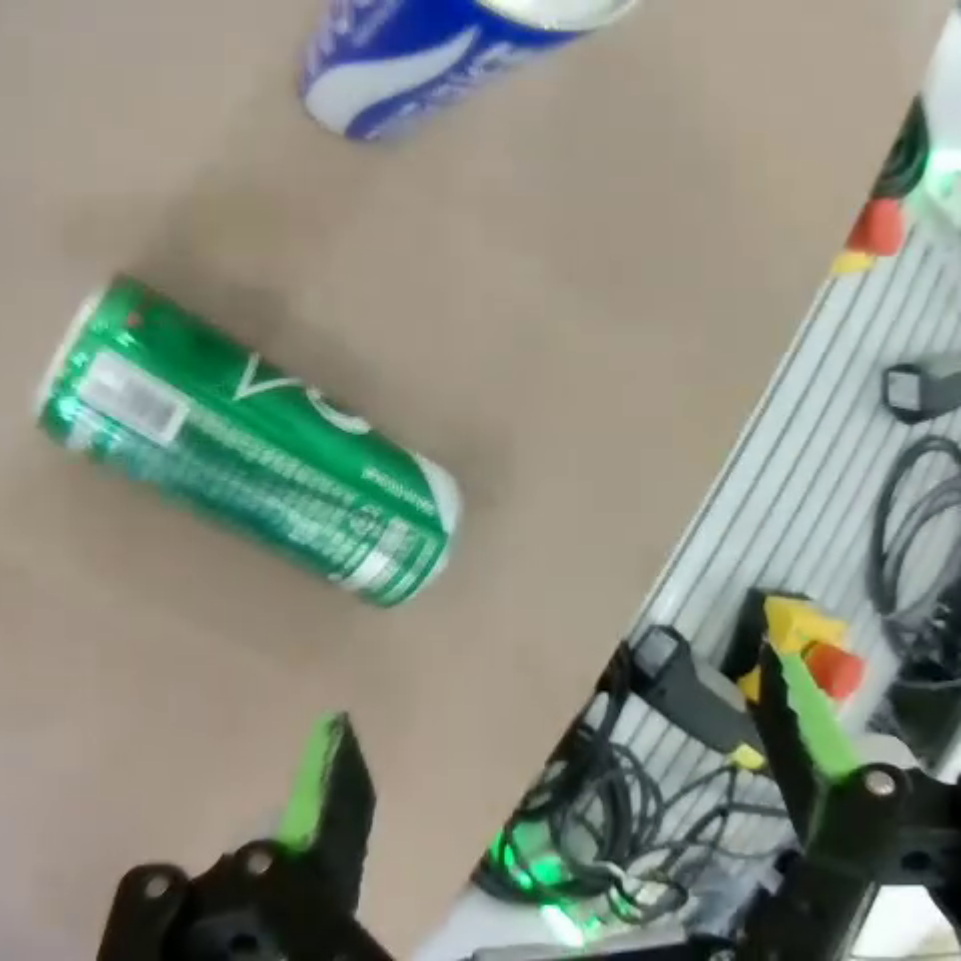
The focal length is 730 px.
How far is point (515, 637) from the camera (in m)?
0.31
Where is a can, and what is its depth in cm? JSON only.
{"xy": [149, 391], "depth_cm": 17.5}
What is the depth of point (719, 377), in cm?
32.3
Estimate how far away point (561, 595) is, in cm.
31.4
